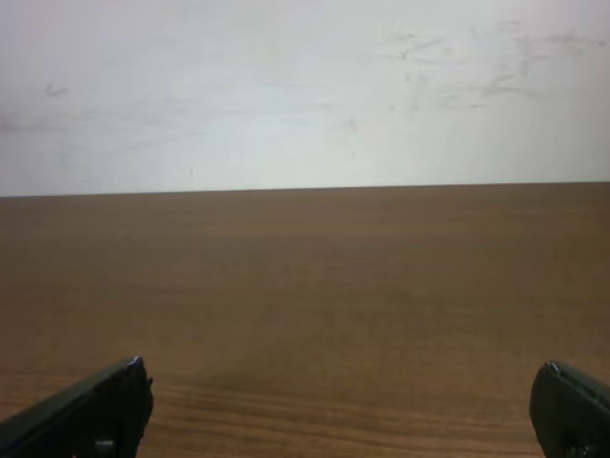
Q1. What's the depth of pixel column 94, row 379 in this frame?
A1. Roughly 8.1 cm.

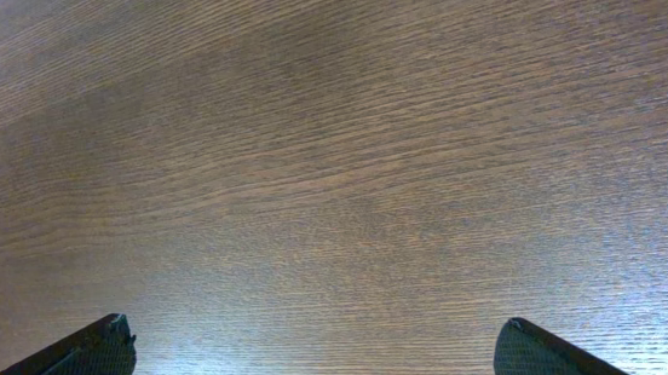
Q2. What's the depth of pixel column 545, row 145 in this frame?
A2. Roughly 19.0 cm.

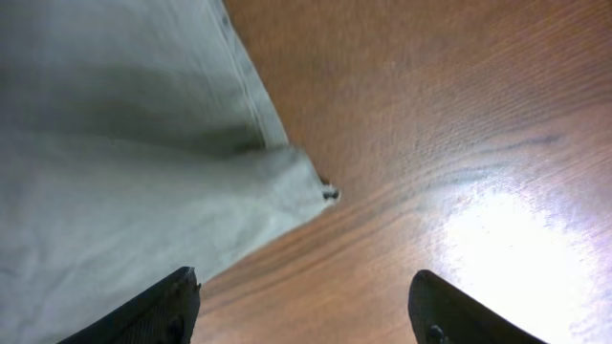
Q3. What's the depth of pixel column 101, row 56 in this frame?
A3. Roughly 18.3 cm.

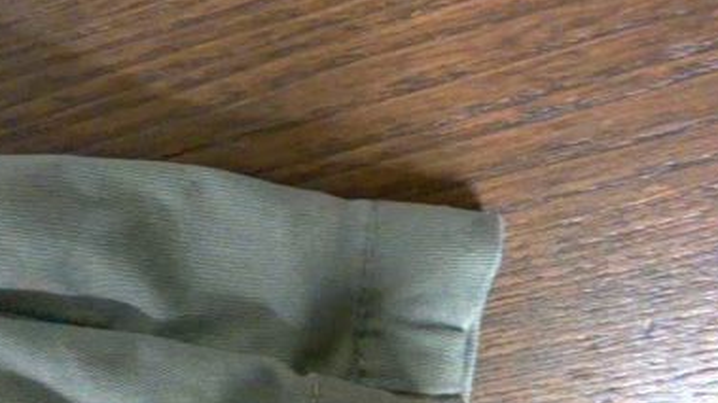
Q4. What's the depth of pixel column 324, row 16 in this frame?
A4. Roughly 9.8 cm.

